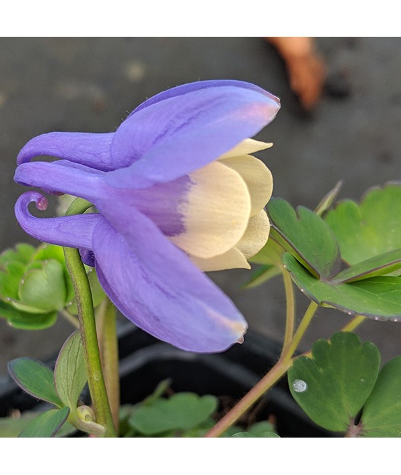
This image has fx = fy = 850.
Check the length of the purple petal at (186, 133).
25 mm
Which one is closer to the lens, the green stem at (88, 329) or the small green leaflet at (335, 379), in this image?
The green stem
How much jaw opening does the small green leaflet at (335, 379) require?
14 mm
Please work out how wide the green stem at (88, 329) is.
2 mm
Tell me how far into the scene the cream white inner petal at (213, 211) sits, measured from the camera.
118 mm
